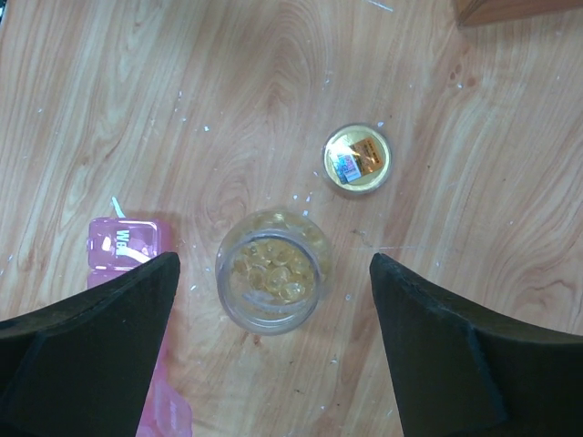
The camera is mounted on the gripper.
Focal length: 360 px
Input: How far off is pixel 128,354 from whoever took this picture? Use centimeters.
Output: 10.5 cm
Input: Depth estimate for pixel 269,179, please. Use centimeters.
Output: 21.1 cm
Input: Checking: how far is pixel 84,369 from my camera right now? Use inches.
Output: 3.3 in
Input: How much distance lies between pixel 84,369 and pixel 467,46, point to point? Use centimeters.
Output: 23.8 cm
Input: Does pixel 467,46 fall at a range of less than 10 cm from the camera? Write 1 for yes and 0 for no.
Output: 0
